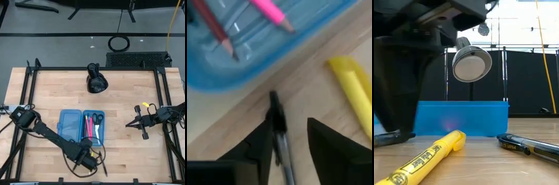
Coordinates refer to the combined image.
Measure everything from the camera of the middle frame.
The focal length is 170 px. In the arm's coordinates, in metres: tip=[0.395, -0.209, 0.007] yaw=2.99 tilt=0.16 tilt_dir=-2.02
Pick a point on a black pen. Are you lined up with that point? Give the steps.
Black pen: at (279, 130)
Where the gripper would land: (287, 121)
Error right in the picture ~ -0.005 m
Error up in the picture ~ -0.005 m
Picture right, in the arm's axes = (cos(yaw), sin(yaw)) = (cos(2.99), sin(2.99)) = (-0.989, 0.151)
Picture up, in the arm's axes = (-sin(yaw), cos(yaw)) = (-0.151, -0.989)
Move = error right * picture right + error up * picture up = -0.005 * (-0.989, 0.151) + (-0.005) * (-0.151, -0.989) = (0.006, 0.004) m
Goal = tip + move = (0.395, -0.209) + (0.006, 0.004) = (0.401, -0.205) m
Distance to move = sqrt(0.006**2 + 0.004**2) = 0.007 m
Lined up (within 0.02 m)? 0.007 < 0.02, so yes
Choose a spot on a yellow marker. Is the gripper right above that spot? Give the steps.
Yellow marker: at (361, 100)
Where the gripper would land: (287, 121)
Error right in the picture ~ 0.048 m
Error up in the picture ~ 0.015 m
Picture right, in the arm's axes = (cos(yaw), sin(yaw)) = (cos(2.99), sin(2.99)) = (-0.989, 0.151)
Picture up, in the arm's axes = (-sin(yaw), cos(yaw)) = (-0.151, -0.989)
Move = error right * picture right + error up * picture up = 0.048 * (-0.989, 0.151) + 0.015 * (-0.151, -0.989) = (-0.050, -0.008) m
Goal = tip + move = (0.395, -0.209) + (-0.050, -0.008) = (0.345, -0.217) m
Distance to move = sqrt((-0.050)**2 + (-0.008)**2) = 0.051 m
Lined up (within 0.02 m)? 0.051 >= 0.02, so no
